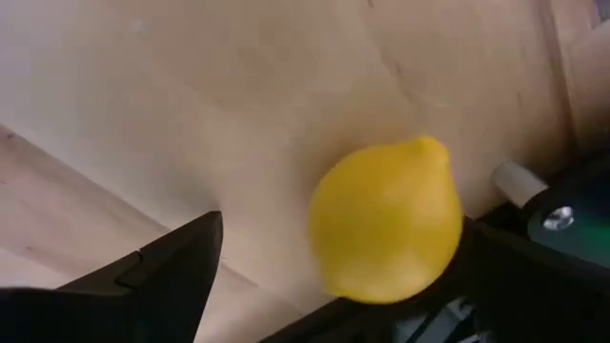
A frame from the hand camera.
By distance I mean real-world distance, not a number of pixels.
Based on this photo, what's the distance between point (95, 236) and point (185, 68)?
About 7.9cm apart.

Based on this photo, what's the distance between point (406, 82) and point (19, 73)?
About 11.1cm apart.

Based on this photo, what's the distance between point (478, 90) and point (494, 211)?
About 5.8cm apart.

